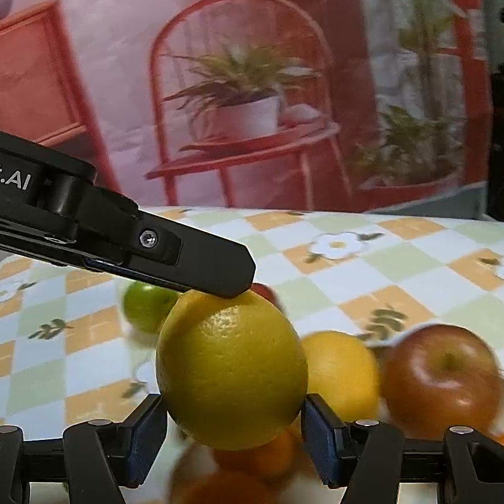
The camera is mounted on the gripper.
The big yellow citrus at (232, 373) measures 0.046 m across.
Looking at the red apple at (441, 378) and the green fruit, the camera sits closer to the red apple.
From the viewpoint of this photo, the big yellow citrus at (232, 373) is 0.118 m away.
